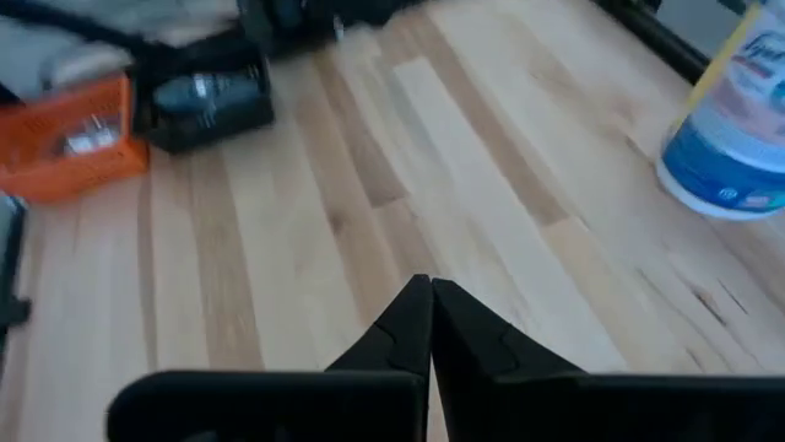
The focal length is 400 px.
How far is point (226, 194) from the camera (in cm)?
42.4
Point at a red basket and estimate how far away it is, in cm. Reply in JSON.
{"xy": [44, 177], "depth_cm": 41.6}
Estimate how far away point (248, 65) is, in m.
0.48
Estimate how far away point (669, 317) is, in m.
0.30
